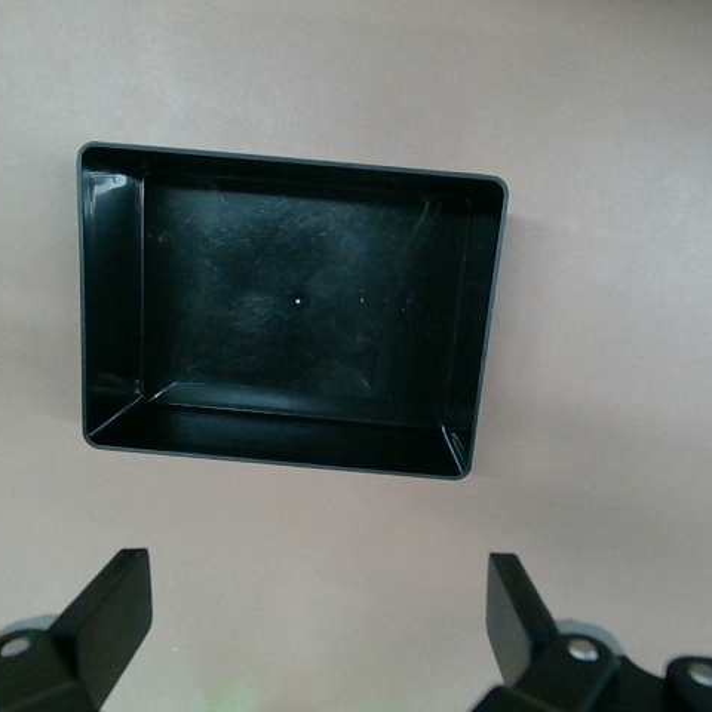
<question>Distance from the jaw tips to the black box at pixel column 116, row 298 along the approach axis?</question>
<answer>348 millimetres</answer>
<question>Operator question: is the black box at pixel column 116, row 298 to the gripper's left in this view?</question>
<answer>yes</answer>
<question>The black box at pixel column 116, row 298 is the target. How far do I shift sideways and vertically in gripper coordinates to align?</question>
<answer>left by 201 millimetres, then up by 72 millimetres</answer>
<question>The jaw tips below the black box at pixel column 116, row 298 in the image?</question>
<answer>yes</answer>
